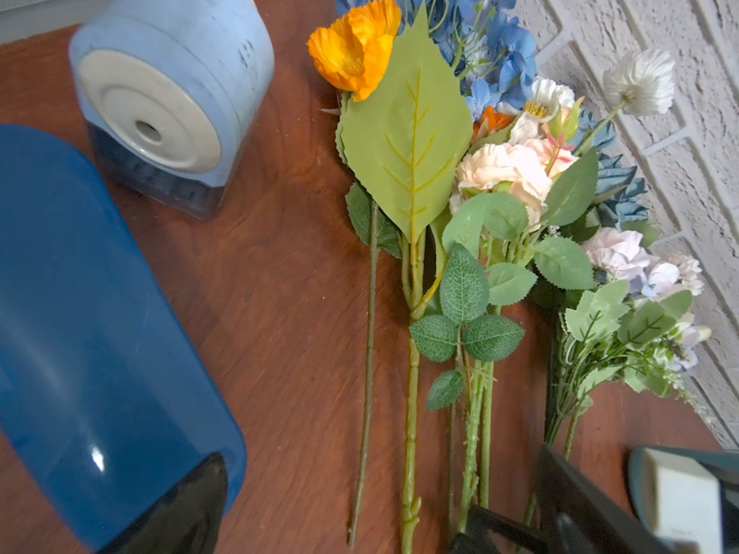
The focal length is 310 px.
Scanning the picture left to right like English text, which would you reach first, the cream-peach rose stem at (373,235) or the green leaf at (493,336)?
The cream-peach rose stem
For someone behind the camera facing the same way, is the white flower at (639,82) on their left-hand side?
No
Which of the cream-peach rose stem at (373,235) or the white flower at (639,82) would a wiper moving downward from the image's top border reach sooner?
The white flower
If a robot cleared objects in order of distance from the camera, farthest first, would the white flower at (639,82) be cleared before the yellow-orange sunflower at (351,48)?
Yes
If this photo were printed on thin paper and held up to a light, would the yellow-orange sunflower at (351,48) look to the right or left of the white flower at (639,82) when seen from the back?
Right
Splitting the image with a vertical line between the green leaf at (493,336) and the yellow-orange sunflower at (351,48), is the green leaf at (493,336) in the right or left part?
Right
